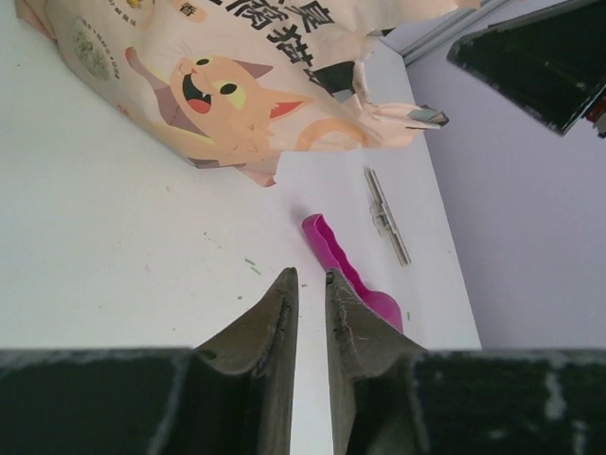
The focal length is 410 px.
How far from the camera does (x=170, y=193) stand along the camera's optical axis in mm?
357

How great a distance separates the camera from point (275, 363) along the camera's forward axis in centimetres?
7.1

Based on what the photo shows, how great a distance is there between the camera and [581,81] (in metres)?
0.196

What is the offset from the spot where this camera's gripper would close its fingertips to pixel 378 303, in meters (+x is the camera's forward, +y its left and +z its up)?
(0.312, -0.083, -0.069)

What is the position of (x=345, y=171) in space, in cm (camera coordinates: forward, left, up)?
(55.8, -5.8, 7.7)

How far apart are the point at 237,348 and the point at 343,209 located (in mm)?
456

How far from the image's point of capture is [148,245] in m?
0.328

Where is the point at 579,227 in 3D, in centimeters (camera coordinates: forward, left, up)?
(63.6, -44.4, -0.1)

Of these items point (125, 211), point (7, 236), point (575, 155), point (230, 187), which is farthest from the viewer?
point (575, 155)

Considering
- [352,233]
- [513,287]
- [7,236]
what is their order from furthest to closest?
[513,287] → [352,233] → [7,236]

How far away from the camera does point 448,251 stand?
705mm

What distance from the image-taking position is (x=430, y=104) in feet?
2.720

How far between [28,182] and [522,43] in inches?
12.50

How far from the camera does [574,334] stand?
2.085ft

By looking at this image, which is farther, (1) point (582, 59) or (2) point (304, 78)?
(2) point (304, 78)

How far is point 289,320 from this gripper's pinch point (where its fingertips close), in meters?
0.051

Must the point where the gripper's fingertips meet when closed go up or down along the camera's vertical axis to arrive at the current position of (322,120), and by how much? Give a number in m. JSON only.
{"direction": "up", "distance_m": 0.097}

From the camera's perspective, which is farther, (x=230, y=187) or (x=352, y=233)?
(x=352, y=233)

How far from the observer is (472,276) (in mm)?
754

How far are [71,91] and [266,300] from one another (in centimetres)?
30.1

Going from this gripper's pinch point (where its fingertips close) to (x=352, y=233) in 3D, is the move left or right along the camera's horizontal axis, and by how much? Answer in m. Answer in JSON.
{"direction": "right", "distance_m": 0.061}

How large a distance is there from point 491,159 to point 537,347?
338 millimetres

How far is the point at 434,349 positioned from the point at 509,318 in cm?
21.9

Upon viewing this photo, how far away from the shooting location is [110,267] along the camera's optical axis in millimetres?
302

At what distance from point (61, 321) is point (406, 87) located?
2.391 feet

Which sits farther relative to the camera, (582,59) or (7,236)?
(7,236)

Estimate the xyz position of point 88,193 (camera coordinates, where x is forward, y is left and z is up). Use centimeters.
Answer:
(30.8, 16.0, 2.5)
